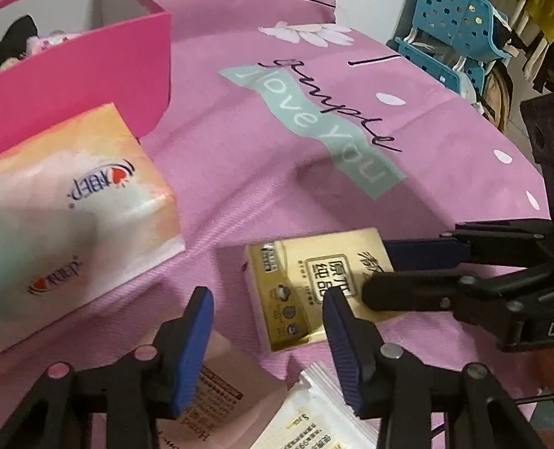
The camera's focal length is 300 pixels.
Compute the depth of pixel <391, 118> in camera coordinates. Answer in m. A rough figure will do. About 0.27 m
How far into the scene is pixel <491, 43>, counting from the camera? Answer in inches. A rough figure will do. About 19 in
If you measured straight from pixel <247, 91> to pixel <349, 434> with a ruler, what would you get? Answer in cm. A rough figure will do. About 25 cm
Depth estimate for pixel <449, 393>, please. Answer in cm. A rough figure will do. About 6 cm
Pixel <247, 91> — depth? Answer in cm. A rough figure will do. About 24 cm
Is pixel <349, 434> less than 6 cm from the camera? No
